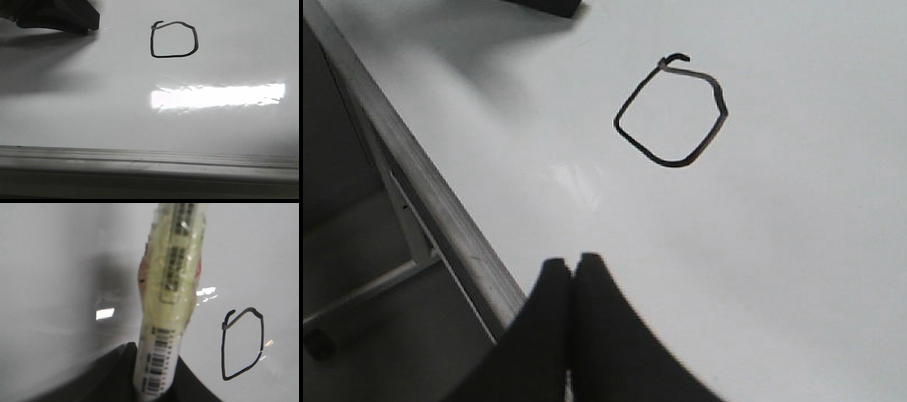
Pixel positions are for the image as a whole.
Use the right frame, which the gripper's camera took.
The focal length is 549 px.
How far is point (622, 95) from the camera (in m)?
0.31
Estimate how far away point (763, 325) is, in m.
0.24
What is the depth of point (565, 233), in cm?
30.2
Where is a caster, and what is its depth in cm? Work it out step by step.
Location: (316, 339)
Endpoints: (308, 331), (328, 358)
Apparent size = √((328 − 308)² + (358 − 331)²) = 34 px
Real size ≈ 7.5 cm
Depth = focal length × real size ÷ apparent size = 549 × 7.5 ÷ 34 = 121.1 cm
